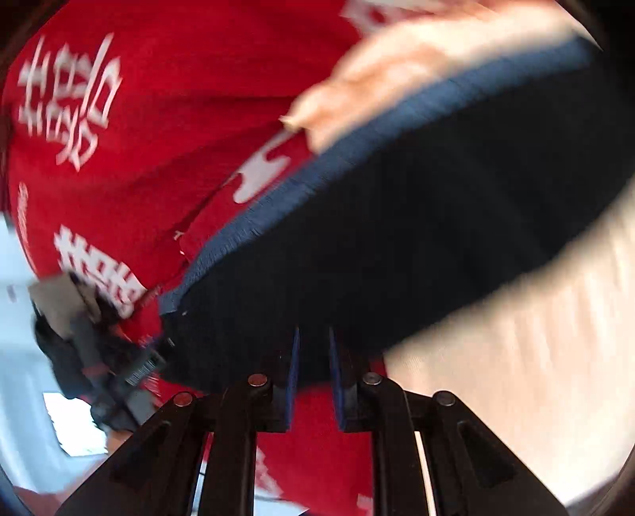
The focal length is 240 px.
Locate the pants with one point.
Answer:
[397,238]

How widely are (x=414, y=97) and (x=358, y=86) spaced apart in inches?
2.36

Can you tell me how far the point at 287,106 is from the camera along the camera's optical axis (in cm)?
22.1

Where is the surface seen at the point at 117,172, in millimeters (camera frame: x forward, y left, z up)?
(246, 278, 137)

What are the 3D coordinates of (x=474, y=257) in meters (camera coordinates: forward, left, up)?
(0.122, -0.097, 0.006)

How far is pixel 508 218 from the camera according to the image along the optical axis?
0.362 ft

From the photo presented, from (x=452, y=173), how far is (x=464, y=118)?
49mm

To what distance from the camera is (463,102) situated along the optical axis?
0.125 metres

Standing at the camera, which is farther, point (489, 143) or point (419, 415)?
point (489, 143)

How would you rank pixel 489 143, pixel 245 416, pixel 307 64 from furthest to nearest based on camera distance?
pixel 307 64, pixel 489 143, pixel 245 416

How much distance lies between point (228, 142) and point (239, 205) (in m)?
0.087

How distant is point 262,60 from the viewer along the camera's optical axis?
166 millimetres

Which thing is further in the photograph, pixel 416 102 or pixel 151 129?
pixel 151 129

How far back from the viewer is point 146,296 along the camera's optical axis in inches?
21.74

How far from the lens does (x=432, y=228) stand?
0.458ft

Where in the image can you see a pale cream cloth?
(536, 357)

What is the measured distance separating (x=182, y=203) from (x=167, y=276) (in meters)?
0.239

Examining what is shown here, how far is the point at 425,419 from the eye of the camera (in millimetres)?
64

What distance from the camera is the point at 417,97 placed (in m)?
0.146
